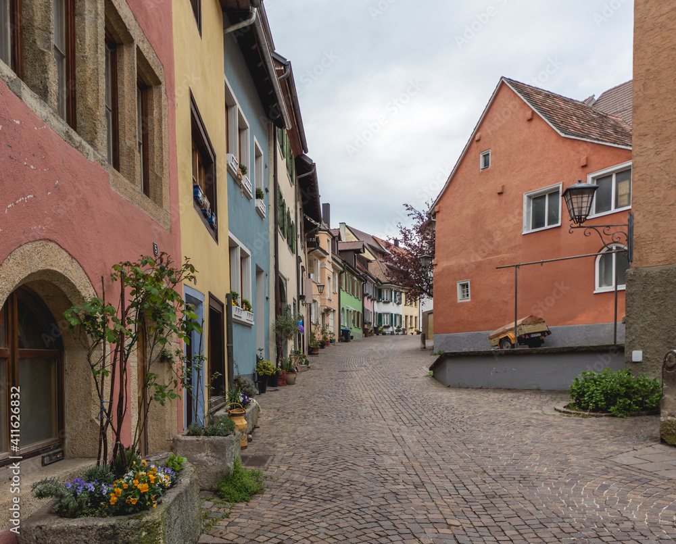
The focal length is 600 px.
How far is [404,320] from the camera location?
63531mm

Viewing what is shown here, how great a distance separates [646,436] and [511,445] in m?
1.70

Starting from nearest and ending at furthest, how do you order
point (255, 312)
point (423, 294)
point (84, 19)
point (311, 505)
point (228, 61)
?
point (84, 19), point (311, 505), point (228, 61), point (255, 312), point (423, 294)

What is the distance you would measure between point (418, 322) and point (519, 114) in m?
52.5

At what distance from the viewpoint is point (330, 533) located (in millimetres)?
4297

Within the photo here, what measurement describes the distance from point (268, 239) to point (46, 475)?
1183cm

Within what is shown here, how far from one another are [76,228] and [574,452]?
5.84 meters

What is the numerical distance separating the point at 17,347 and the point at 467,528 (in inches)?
132

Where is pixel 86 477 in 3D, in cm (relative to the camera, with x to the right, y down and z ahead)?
(-145, 119, 344)

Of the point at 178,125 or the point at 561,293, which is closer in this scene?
the point at 178,125

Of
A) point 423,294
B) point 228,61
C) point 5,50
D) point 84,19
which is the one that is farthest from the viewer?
point 423,294

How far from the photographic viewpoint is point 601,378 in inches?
376

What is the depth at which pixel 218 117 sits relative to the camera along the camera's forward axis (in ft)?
29.3

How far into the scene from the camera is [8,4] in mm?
3221

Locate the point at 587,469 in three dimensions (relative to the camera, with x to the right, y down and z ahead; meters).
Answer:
(2.54, 2.00, 6.05)

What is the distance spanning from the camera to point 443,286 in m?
20.7

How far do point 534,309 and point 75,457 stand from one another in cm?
1464

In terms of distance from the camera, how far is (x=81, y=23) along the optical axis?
407 centimetres

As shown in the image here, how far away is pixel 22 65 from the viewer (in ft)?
11.0

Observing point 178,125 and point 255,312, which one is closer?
point 178,125

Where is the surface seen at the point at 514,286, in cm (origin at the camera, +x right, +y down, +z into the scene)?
(525, 42, 1775)

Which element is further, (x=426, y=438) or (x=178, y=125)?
(x=426, y=438)

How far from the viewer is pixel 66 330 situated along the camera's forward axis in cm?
378
